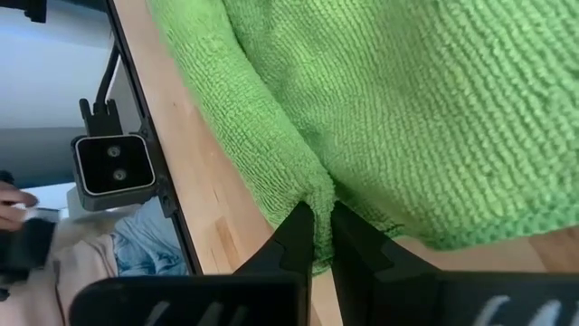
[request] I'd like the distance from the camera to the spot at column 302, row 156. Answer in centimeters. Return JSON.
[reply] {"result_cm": 11.1}
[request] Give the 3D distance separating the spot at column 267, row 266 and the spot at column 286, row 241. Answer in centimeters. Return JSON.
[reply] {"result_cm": 1.3}
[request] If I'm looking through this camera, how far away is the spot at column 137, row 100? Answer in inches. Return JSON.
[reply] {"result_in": 8.8}
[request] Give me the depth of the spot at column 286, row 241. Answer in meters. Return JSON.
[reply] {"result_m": 0.073}
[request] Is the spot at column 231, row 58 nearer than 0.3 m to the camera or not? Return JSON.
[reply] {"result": true}
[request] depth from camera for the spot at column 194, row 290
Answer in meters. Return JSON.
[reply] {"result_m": 0.036}
